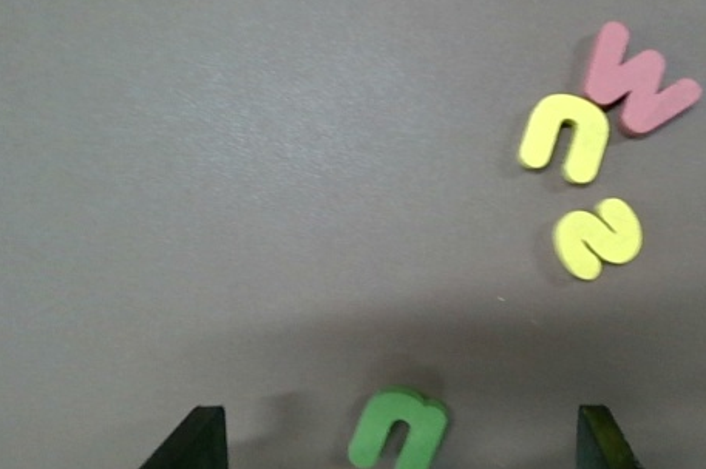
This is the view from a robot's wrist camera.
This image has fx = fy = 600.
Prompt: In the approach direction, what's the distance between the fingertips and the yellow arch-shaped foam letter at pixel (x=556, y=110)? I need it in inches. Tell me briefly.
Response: About 0.8 inches, forward only.

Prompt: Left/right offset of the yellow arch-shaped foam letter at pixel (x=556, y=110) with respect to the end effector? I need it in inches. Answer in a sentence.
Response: It comes to 1.8 inches to the right.

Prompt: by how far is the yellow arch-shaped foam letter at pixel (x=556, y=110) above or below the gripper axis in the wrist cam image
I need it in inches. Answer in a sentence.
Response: Shift 3.4 inches up to line up.

